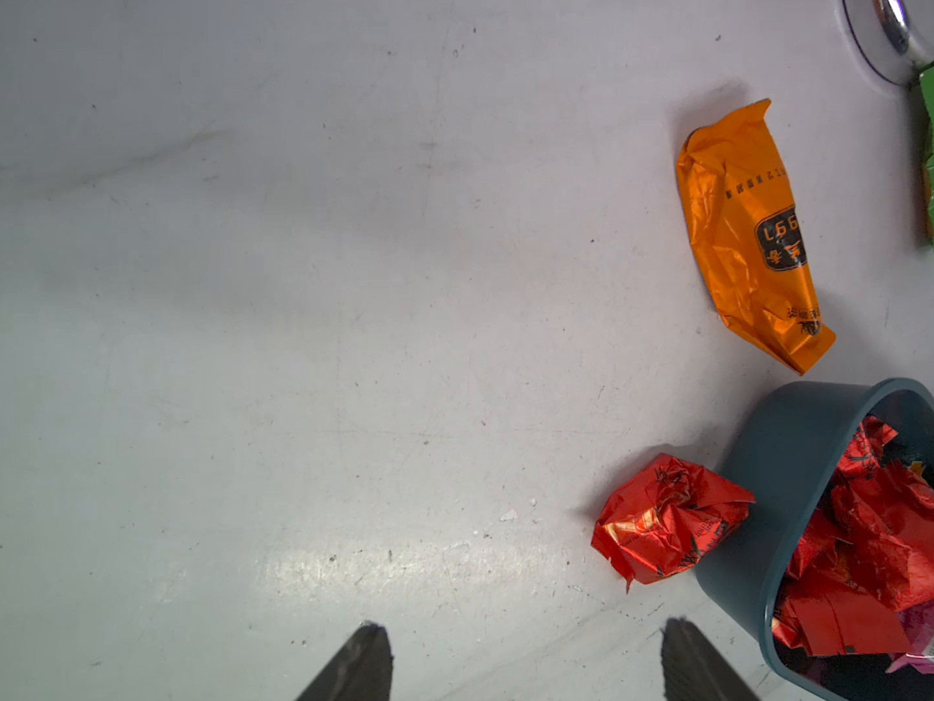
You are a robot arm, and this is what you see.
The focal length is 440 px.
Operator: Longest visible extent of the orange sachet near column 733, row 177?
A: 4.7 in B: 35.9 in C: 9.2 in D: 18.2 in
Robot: A
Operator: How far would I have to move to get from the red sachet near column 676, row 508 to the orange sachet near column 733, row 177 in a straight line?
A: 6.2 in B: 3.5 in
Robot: A
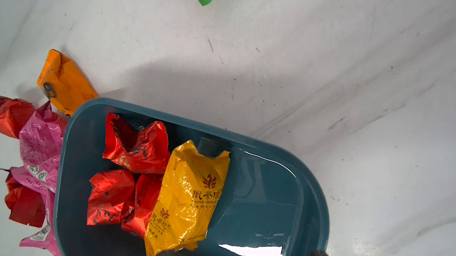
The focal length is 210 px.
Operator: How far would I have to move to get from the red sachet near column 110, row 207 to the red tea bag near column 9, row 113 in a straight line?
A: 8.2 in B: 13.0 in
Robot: A
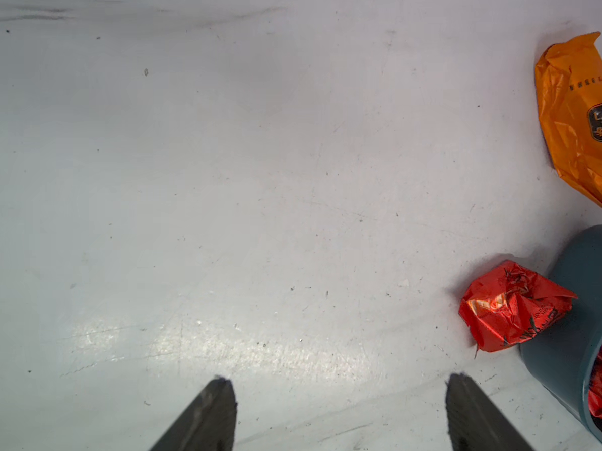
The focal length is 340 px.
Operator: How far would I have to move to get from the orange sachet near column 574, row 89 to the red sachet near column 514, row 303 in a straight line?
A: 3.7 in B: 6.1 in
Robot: B
